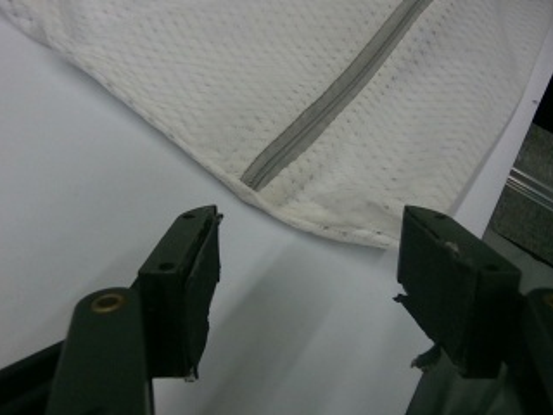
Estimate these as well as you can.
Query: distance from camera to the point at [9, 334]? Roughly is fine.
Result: 11 cm
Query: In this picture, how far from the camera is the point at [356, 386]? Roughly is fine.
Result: 12 cm
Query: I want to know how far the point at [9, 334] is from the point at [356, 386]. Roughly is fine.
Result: 11 cm
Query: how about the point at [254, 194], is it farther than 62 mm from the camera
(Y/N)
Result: Y
